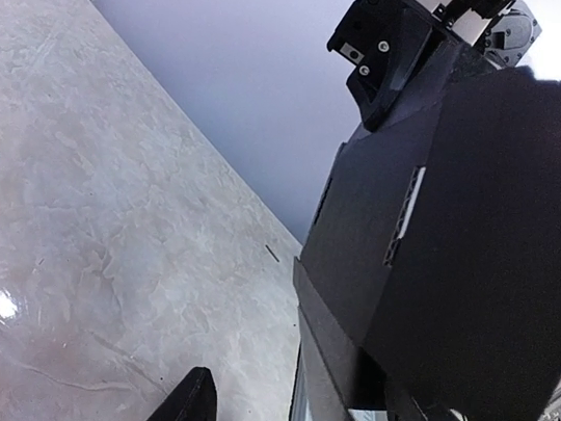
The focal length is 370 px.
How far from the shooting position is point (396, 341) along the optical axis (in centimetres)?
9.2

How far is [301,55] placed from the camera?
2.006 ft

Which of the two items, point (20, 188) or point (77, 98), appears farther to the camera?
point (77, 98)

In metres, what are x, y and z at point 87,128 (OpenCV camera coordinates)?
(-0.205, -0.085, 0.347)

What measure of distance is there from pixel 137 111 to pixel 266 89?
25.9 cm

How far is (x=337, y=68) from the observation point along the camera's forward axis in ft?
1.998

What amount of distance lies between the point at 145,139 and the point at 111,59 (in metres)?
0.173

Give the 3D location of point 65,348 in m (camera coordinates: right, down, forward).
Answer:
(-0.132, 0.085, 0.189)

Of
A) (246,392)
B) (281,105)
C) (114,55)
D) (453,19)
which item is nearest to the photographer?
(453,19)

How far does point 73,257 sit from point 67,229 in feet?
0.081

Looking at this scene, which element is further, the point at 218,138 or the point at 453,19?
the point at 218,138

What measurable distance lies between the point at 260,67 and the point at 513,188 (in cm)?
61.7

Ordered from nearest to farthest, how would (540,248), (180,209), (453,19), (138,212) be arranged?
1. (540,248)
2. (453,19)
3. (138,212)
4. (180,209)

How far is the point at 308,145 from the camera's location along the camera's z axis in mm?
658

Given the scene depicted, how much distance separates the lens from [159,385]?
23.1cm

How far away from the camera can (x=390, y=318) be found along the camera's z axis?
0.325 ft

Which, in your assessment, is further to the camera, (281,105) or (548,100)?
(281,105)

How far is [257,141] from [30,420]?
0.587 meters

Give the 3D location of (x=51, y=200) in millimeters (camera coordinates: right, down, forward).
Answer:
(-181, -7, 252)

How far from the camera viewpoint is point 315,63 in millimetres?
612

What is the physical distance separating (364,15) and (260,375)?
31.5cm

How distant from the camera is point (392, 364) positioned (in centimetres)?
8.9

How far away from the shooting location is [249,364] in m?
0.326
